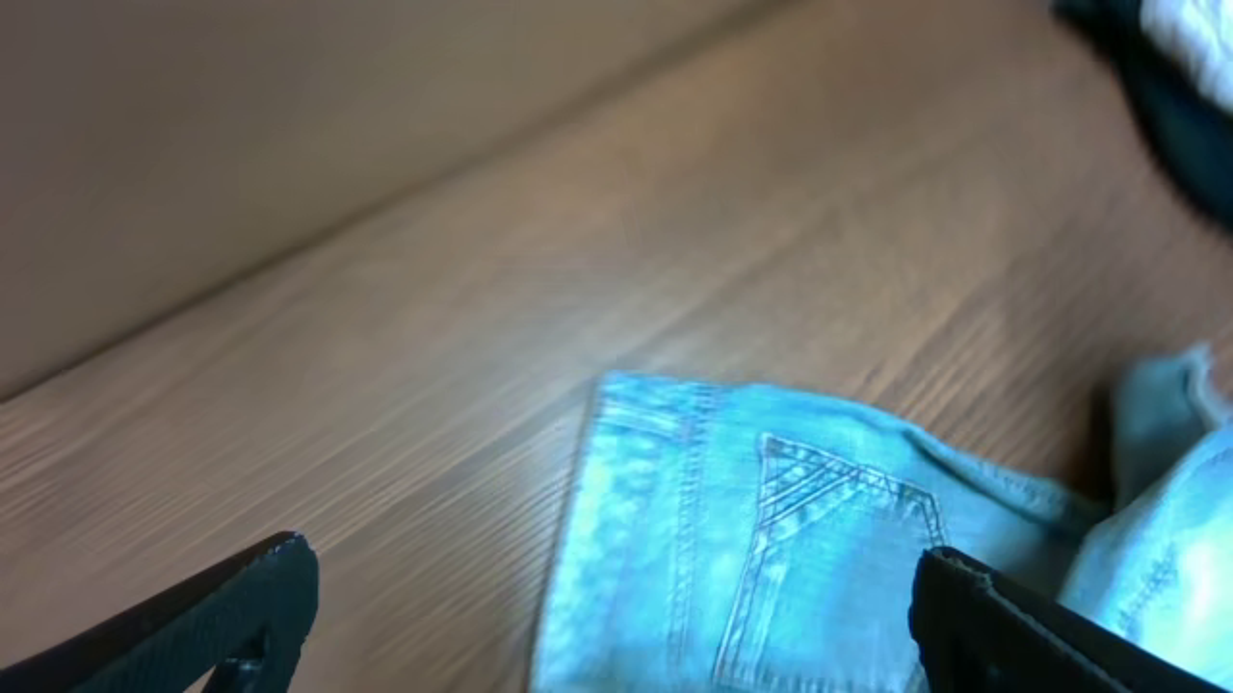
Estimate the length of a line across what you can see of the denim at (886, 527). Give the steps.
True size ≈ 29.0 cm
Edges: (561, 539), (1174, 517)
Size in the image = √((1174 - 561)² + (539 - 517)²) = 613 px
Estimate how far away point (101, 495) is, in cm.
32.7
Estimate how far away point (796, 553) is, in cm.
34.8
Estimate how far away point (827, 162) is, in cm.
43.8
